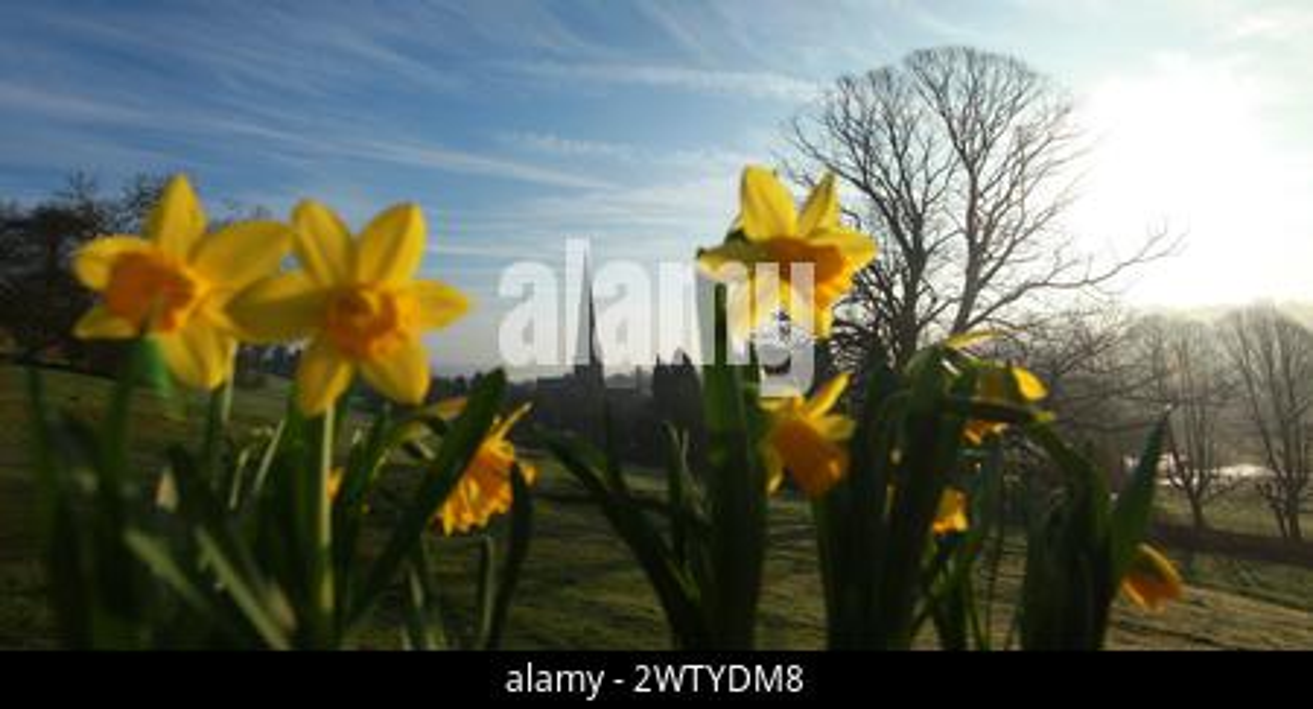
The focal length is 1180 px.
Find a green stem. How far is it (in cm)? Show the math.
Location: (322, 535)
Endpoints: (322, 643), (331, 407)
Apparent size = sqrt((331 - 322)**2 + (643 - 407)**2) = 236 px
Actual size ~ 6.9 cm
Distance from the camera = focal length * actual size / apparent size = 1180 * 6.9 / 236 = 34.5 cm
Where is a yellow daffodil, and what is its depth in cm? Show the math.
Location: (354, 307)
Endpoints: (243, 334), (450, 287)
Apparent size = sqrt((450 - 243)**2 + (334 - 287)**2) = 212 px
Actual size ~ 6.1 cm
Distance from the camera = focal length * actual size / apparent size = 1180 * 6.1 / 212 = 34.0 cm
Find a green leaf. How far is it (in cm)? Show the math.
Location: (433, 485)
Endpoints: (354, 620), (503, 374)
Apparent size = sqrt((503 - 354)**2 + (620 - 374)**2) = 288 px
Actual size ~ 8.9 cm
Distance from the camera = focal length * actual size / apparent size = 1180 * 8.9 / 288 = 36.5 cm
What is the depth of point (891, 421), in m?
0.385
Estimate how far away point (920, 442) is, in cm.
36.6
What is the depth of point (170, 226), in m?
0.330
